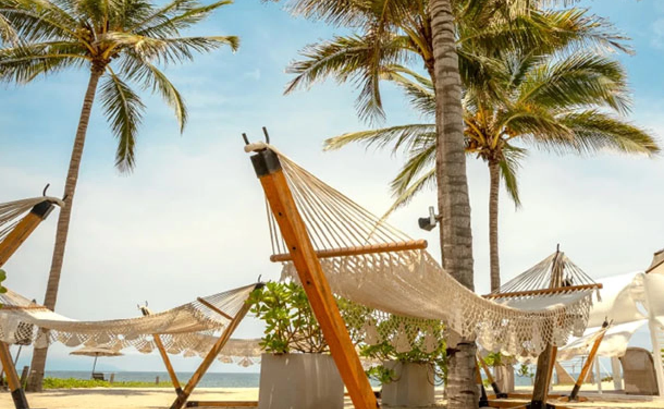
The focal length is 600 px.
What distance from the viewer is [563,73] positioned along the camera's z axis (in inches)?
415

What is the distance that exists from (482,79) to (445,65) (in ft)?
14.0

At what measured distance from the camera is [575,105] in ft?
36.3

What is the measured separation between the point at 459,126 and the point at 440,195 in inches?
25.0

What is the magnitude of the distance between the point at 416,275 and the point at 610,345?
7949mm

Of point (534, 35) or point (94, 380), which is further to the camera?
point (94, 380)

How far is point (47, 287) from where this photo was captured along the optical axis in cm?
1105

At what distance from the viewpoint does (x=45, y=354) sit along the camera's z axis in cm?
1111

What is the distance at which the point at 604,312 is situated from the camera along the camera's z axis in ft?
32.6

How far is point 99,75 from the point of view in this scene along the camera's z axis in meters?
11.9

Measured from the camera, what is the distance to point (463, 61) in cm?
915

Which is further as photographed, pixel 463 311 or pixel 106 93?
pixel 106 93

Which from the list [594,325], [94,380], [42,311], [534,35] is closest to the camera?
[42,311]

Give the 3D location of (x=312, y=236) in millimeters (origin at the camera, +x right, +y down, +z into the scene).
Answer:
(-79, 144, 2910)

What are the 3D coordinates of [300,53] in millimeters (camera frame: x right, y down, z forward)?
(-468, -2387, 9331)

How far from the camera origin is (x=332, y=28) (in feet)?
27.5

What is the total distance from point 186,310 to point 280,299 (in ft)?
2.89

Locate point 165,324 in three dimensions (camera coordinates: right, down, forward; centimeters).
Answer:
(-155, 112, 603)

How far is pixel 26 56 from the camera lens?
38.4ft

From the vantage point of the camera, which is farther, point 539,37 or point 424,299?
point 539,37

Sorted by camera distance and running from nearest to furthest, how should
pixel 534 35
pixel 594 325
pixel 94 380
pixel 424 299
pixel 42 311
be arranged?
pixel 424 299, pixel 42 311, pixel 534 35, pixel 594 325, pixel 94 380

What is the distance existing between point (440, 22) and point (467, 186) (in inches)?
63.1

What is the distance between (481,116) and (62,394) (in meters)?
8.79
